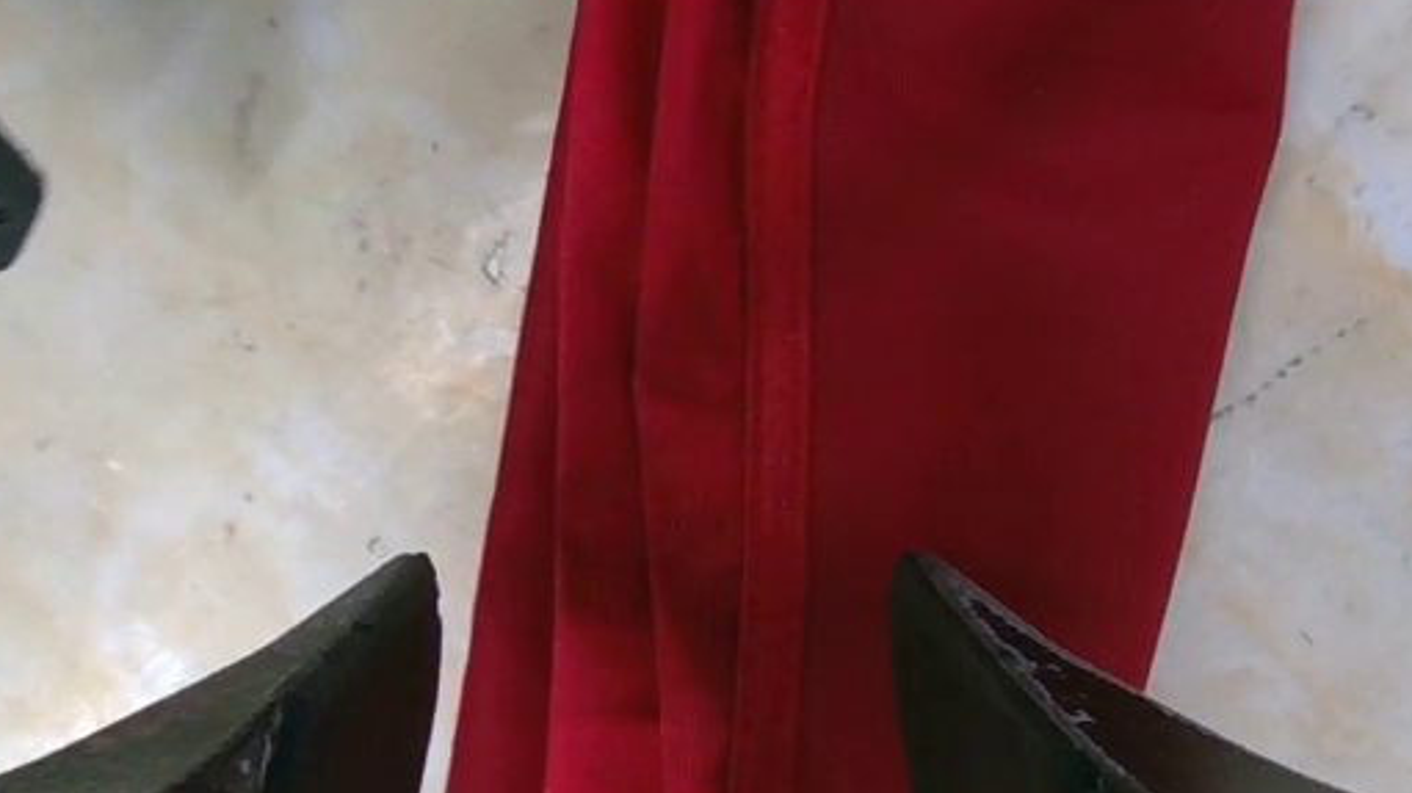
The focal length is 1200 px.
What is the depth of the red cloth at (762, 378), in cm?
15.6
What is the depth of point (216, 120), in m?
0.161
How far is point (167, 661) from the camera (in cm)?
18.4
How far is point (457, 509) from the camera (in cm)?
17.3
